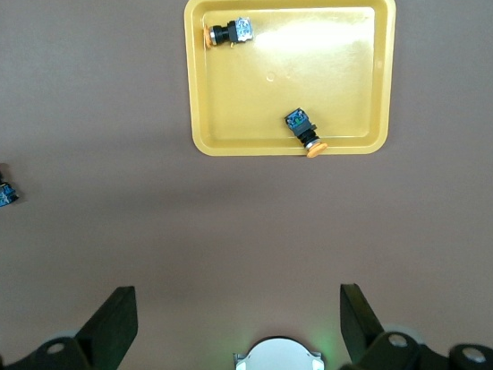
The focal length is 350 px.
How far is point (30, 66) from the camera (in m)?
0.602
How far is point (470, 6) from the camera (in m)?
0.549
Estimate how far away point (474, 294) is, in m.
0.682
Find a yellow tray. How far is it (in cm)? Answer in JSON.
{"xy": [318, 56], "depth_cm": 58.1}
